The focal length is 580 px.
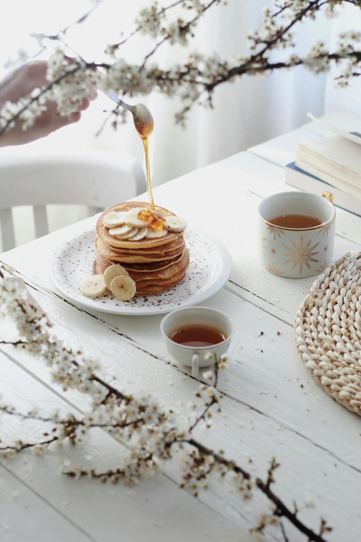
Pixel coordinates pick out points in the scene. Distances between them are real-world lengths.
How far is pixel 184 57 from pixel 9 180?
0.76m

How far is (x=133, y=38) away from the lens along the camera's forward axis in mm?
1773

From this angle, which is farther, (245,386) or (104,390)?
(245,386)

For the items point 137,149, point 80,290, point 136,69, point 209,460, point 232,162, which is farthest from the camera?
point 137,149

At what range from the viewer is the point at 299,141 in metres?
1.27

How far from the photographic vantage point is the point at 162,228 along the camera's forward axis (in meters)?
0.97

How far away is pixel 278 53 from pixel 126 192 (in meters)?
0.80

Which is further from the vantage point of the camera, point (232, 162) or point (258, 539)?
point (232, 162)

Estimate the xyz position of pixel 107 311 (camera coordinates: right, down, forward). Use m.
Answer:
(-0.12, 0.06, 0.91)

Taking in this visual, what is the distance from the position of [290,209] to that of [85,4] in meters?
1.01

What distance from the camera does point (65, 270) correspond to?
1027 millimetres

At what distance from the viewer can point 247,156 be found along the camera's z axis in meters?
1.49

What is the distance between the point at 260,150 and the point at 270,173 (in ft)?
0.48

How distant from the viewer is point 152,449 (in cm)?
64

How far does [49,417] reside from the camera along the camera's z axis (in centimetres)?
75

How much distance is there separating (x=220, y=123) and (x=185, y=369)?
131 cm

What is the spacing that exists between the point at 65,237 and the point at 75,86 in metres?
0.65

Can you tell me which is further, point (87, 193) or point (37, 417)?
point (87, 193)

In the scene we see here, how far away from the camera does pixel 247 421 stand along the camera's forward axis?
750 millimetres

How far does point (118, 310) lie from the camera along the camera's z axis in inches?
35.8

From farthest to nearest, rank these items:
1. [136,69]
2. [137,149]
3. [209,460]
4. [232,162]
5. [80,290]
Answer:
[137,149] → [232,162] → [80,290] → [209,460] → [136,69]

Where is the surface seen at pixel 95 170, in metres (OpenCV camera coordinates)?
(-0.22, -0.26, 1.49)

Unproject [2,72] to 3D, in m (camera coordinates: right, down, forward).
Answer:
(-0.51, -0.56, 1.65)
